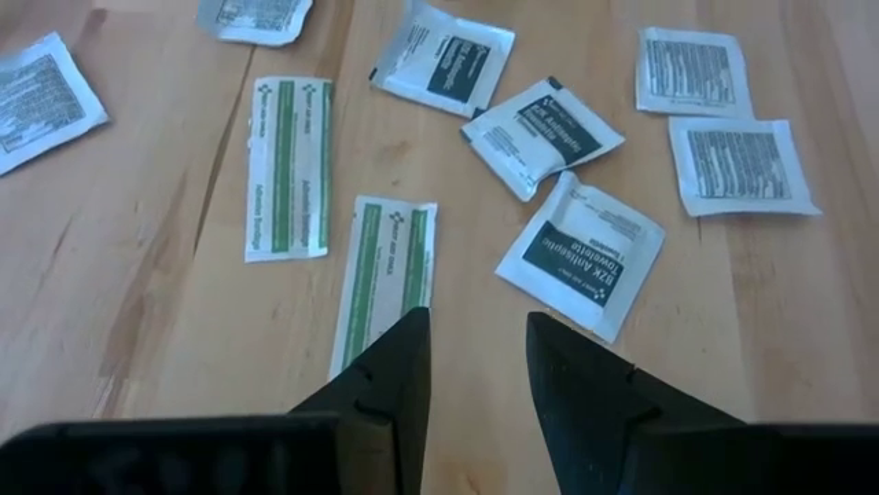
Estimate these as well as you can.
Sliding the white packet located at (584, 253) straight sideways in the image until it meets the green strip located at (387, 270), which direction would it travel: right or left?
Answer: Left.
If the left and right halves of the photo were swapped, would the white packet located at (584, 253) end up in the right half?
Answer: No.
